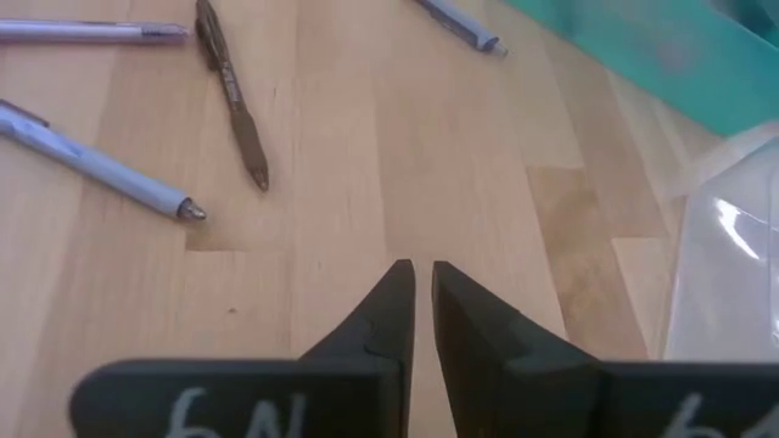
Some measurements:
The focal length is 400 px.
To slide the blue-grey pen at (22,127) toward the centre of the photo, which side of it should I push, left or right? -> Left
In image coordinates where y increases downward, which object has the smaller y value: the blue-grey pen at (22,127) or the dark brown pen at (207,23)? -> The dark brown pen
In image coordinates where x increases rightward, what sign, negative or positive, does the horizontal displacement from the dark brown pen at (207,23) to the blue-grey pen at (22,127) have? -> Negative
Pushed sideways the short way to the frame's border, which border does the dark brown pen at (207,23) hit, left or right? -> Left
